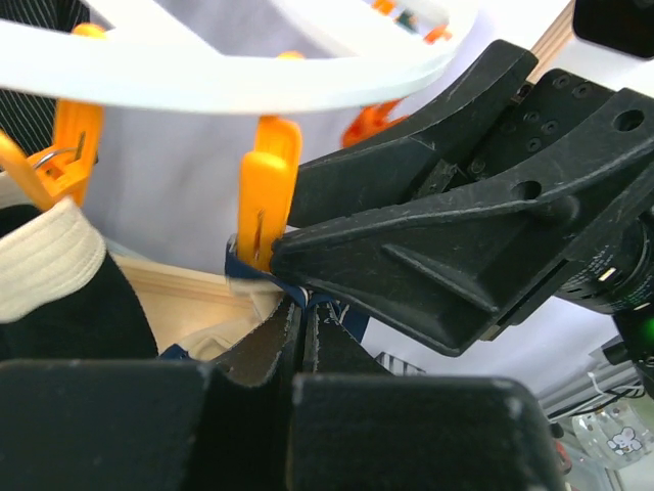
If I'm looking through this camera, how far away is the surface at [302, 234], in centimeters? approximately 12.1 centimeters
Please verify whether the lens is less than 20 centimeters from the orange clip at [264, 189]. yes
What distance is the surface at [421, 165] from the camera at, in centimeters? approximately 15.8 centimeters
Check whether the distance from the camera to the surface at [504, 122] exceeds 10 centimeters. yes
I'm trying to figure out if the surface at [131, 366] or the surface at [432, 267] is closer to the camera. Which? the surface at [131, 366]
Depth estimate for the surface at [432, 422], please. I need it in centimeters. approximately 3.1 centimeters
